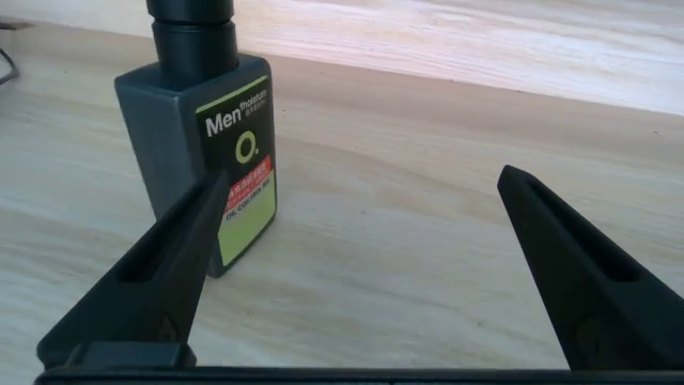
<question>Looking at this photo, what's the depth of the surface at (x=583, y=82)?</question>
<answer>0.406 m</answer>
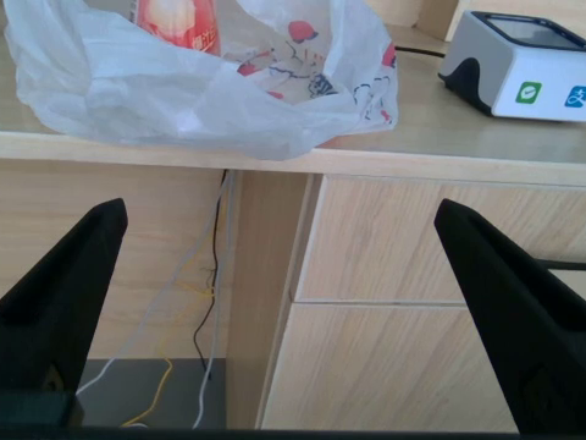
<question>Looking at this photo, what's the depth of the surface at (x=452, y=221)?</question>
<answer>0.127 m</answer>
